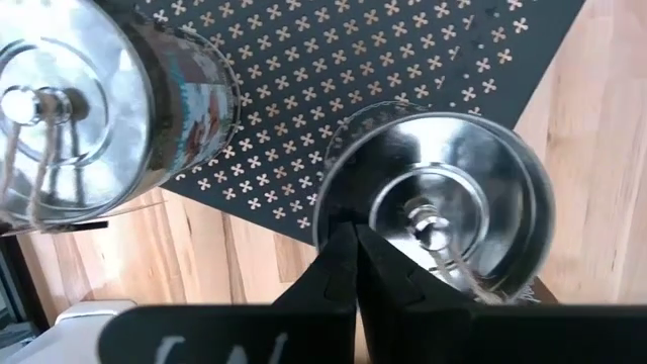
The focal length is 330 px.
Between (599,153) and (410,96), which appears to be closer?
(410,96)

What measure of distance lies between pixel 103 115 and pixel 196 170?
0.306ft

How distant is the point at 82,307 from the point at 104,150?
0.374 metres

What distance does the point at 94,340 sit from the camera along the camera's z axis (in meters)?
0.323

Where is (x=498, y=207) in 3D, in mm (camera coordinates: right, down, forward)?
(70, 9, 131)

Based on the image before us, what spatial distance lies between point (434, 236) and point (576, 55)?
28.6 cm

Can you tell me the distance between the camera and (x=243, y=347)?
3.5cm

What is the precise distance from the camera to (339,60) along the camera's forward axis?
0.175 m

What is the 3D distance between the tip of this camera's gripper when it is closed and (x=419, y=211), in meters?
0.031

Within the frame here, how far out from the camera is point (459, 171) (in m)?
0.126

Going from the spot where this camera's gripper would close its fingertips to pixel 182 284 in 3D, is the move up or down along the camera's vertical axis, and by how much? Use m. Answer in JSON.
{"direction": "down", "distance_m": 0.096}

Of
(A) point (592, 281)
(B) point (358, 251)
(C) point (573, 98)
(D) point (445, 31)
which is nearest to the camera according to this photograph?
(B) point (358, 251)

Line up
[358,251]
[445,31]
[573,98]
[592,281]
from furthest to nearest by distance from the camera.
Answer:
[592,281] > [573,98] > [445,31] > [358,251]

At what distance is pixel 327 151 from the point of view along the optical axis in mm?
188

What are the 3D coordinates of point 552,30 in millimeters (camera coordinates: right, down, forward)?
(115, -79, 165)

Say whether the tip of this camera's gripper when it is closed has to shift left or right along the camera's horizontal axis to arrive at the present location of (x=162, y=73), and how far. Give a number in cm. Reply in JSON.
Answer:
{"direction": "left", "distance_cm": 6.2}

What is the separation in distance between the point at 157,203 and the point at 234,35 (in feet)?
0.788

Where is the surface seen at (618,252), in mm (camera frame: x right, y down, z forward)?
(311, 71, 345)

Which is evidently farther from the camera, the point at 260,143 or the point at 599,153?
the point at 599,153

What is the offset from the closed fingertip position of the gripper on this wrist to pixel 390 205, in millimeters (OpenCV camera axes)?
(15, -11, 20)

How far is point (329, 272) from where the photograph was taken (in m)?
0.071

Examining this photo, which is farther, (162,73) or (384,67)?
(384,67)

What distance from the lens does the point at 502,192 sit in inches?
5.08

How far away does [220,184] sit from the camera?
0.196 meters

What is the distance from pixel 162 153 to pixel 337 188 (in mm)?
62

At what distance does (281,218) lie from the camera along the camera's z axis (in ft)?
0.660
